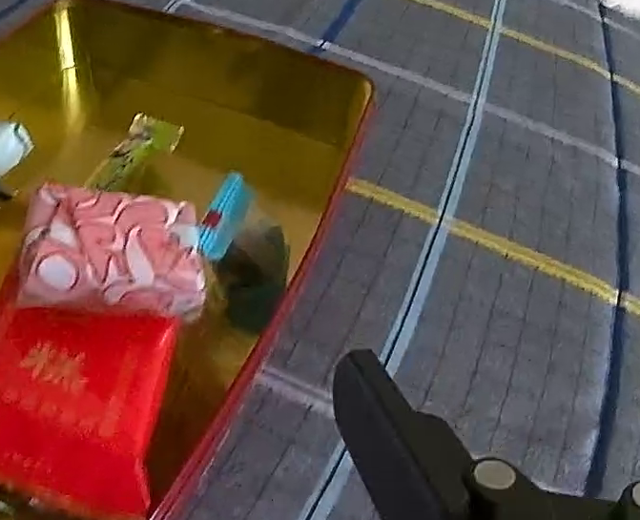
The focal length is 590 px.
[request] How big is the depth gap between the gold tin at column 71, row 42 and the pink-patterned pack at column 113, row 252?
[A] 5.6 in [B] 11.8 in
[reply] A
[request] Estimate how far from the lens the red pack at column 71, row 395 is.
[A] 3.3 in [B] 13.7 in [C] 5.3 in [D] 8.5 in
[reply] C
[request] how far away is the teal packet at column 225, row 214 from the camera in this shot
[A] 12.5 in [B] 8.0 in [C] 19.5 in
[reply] B
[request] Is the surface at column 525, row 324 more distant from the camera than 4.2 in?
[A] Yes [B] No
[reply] A
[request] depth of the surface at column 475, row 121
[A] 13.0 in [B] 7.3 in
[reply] A
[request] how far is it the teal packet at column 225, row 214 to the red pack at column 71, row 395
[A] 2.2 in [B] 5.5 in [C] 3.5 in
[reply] C
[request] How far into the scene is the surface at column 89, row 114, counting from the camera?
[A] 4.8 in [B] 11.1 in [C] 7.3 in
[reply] B
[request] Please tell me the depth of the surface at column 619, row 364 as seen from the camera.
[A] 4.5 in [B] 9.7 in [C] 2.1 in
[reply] B
